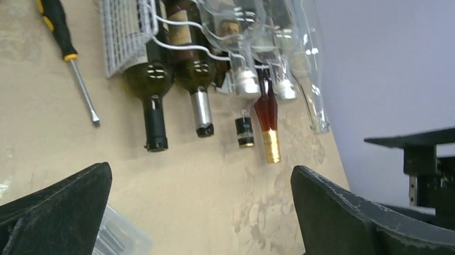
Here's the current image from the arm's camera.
Q: Is the brown label @ 179,33 at a distance of more than 0.23 meters from the gripper's fingertips, in a straight line? True or false?
A: true
Q: Seen in the photo, is the screwdriver @ 50,8 positioned left or right of the brown label @ 179,33?
A: left
Q: Which way across the photo must the screwdriver @ 50,8 be dragged so that it reaches the wine bottle @ 146,71? Answer right or left.
A: right
Q: in the photo, does the wine bottle @ 146,71 have to go down or up to get to the screwdriver @ 50,8?
A: up
